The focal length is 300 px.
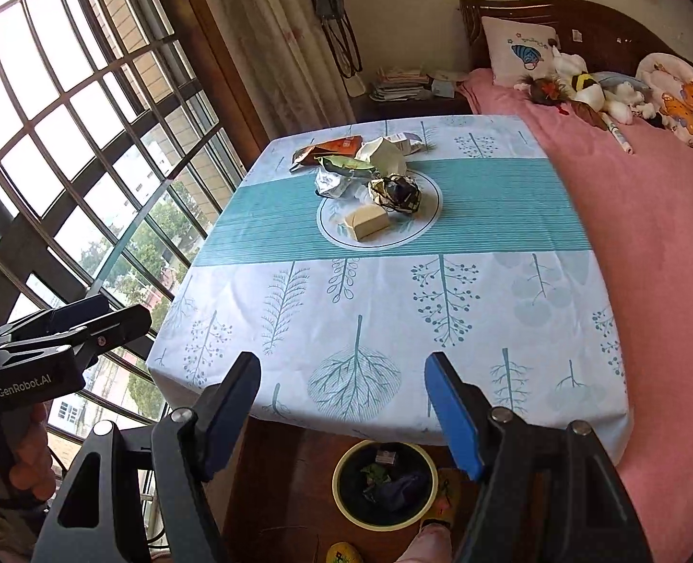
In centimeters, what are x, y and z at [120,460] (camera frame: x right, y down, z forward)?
(-6.4, 5.2, 5.5)

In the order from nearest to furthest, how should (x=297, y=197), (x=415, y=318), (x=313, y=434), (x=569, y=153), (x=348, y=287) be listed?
(x=415, y=318)
(x=348, y=287)
(x=297, y=197)
(x=569, y=153)
(x=313, y=434)

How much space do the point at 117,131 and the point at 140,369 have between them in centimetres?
63.6

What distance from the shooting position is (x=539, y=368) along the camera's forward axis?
25.2 cm

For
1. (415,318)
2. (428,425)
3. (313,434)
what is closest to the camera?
(428,425)

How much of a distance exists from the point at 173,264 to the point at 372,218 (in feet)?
2.098

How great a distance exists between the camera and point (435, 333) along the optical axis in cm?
31.2

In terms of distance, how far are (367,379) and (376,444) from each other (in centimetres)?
45.5

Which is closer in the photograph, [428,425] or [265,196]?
[428,425]

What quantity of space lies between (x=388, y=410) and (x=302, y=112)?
1122mm

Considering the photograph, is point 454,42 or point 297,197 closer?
point 297,197

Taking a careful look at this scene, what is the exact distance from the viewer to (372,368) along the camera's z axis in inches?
12.12

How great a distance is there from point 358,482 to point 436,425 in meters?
0.542

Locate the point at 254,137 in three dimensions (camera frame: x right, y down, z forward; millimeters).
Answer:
(-339, -531, 972)

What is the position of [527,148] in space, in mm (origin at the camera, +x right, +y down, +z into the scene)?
(358, -259, 463)

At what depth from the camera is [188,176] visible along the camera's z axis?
796mm

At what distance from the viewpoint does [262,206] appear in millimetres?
556

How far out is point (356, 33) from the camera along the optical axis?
1141 mm

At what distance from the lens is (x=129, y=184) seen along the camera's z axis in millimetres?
589

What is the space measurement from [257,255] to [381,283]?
21.8 cm

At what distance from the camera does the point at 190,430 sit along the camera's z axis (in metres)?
0.069

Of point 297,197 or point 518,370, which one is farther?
point 297,197

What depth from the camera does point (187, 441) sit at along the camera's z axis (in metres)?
0.067
